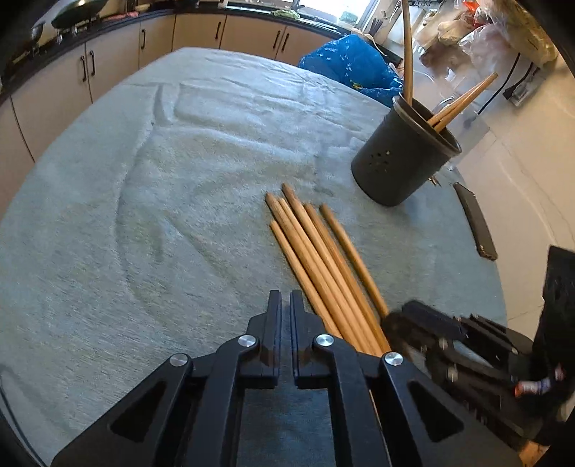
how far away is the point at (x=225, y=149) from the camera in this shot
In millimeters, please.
182
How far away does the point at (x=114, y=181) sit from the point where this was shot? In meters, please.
0.13
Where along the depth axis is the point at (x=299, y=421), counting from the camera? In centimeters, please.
10
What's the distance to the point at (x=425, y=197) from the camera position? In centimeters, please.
26
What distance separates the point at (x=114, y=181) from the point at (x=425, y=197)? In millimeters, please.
356
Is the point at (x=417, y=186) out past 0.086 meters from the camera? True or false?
true
